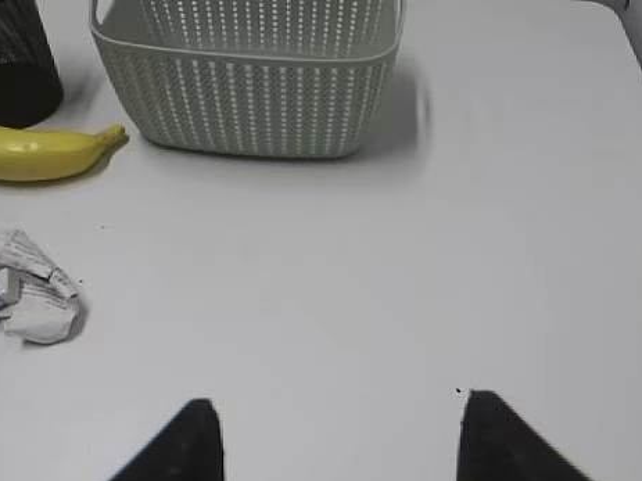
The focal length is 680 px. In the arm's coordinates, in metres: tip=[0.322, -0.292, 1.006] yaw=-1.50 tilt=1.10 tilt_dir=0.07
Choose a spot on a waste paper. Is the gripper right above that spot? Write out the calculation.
Waste paper: pixel (42, 319)
Going straight down, the gripper lands: below the image
Offset right in the image ~ -0.171 m
Offset up in the image ~ 0.191 m
Image right, in the arm's axes = (cos(yaw), sin(yaw)) = (cos(-1.50), sin(-1.50)) = (0.071, -0.997)
Image up, in the arm's axes = (-sin(yaw), cos(yaw)) = (0.997, 0.071)
Move = offset right * image right + offset up * image up = -0.171 * (0.071, -0.997) + 0.191 * (0.997, 0.071) = (0.178, 0.184) m
New position = tip + move = (0.322, -0.292) + (0.178, 0.184) = (0.500, -0.108) m
Distance to move = sqrt(0.178**2 + 0.184**2) = 0.256 m
Lined up (within 0.02 m)? 0.256 >= 0.02, so no
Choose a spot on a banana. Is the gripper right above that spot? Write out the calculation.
Banana: pixel (3, 146)
Going straight down, the gripper lands: below the image
Offset right in the image ~ -0.217 m
Offset up in the image ~ 0.312 m
Image right, in the arm's axes = (cos(yaw), sin(yaw)) = (cos(-1.50), sin(-1.50)) = (0.071, -0.997)
Image up, in the arm's axes = (-sin(yaw), cos(yaw)) = (0.997, 0.071)
Move = offset right * image right + offset up * image up = -0.217 * (0.071, -0.997) + 0.312 * (0.997, 0.071) = (0.296, 0.239) m
New position = tip + move = (0.322, -0.292) + (0.296, 0.239) = (0.618, -0.053) m
Distance to move = sqrt(0.296**2 + 0.239**2) = 0.380 m
Lined up (within 0.02 m)? 0.380 >= 0.02, so no
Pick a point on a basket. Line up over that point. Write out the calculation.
Basket: pixel (250, 83)
Going straight down, the gripper lands: below the image
Offset right in the image ~ -0.054 m
Offset up in the image ~ 0.326 m
Image right, in the arm's axes = (cos(yaw), sin(yaw)) = (cos(-1.50), sin(-1.50)) = (0.071, -0.997)
Image up, in the arm's axes = (-sin(yaw), cos(yaw)) = (0.997, 0.071)
Move = offset right * image right + offset up * image up = -0.054 * (0.071, -0.997) + 0.326 * (0.997, 0.071) = (0.321, 0.077) m
New position = tip + move = (0.322, -0.292) + (0.321, 0.077) = (0.643, -0.215) m
Distance to move = sqrt(0.321**2 + 0.077**2) = 0.330 m
Lined up already (within 0.02 m)? 0.330 >= 0.02, so no
